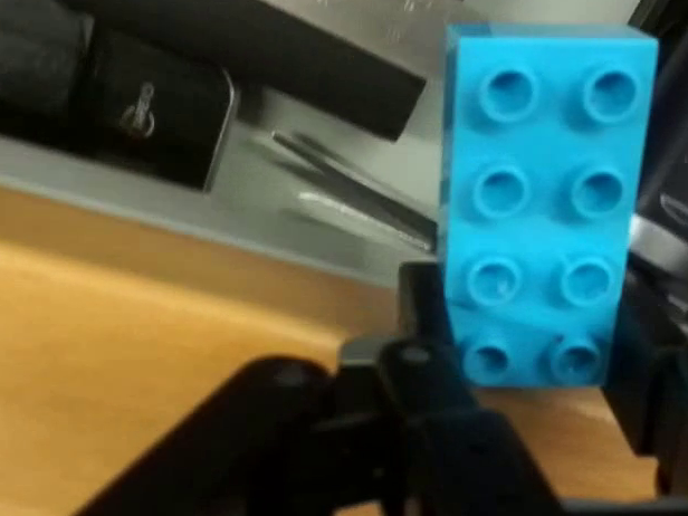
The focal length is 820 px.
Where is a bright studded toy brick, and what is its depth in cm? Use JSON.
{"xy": [547, 82], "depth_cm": 13.8}
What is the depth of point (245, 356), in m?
0.174
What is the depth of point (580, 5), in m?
0.306
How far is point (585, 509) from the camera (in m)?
0.093
